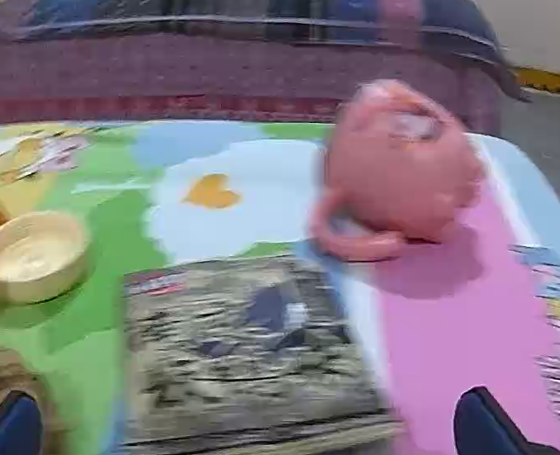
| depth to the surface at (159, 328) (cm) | 20.4 |
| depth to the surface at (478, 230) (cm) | 28.7 |
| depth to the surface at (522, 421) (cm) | 17.9 |
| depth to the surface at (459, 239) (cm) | 28.1 |
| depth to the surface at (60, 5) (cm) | 99.4 |
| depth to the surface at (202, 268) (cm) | 24.1 |
